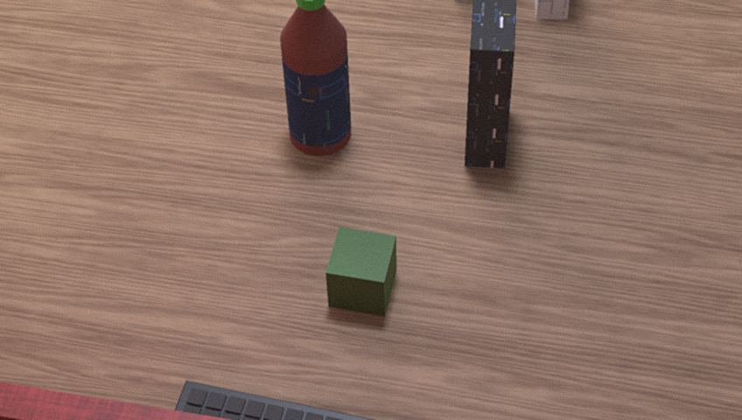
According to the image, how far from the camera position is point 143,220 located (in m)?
1.467

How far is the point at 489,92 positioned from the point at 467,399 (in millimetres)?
315

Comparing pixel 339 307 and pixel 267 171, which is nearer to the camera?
pixel 339 307

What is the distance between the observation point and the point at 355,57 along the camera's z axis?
1.613 meters

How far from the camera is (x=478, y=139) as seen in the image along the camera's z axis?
1468 mm

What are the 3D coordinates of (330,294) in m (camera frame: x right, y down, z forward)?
(-0.040, 0.084, 1.374)

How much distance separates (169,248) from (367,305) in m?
0.224

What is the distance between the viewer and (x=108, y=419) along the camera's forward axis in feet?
2.394

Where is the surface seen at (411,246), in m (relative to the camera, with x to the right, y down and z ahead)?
(0.042, 0.038, 1.438)

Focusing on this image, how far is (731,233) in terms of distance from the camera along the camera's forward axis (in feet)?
4.724

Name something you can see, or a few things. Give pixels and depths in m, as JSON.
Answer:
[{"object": "box", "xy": [490, 82], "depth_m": 1.400}]

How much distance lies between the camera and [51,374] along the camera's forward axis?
1349mm

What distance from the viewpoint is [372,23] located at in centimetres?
164.9

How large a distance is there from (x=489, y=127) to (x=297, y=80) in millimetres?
207

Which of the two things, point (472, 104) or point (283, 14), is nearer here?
point (472, 104)

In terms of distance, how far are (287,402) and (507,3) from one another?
0.460 m

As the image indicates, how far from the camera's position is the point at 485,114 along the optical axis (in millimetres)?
1437

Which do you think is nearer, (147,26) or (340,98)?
(340,98)
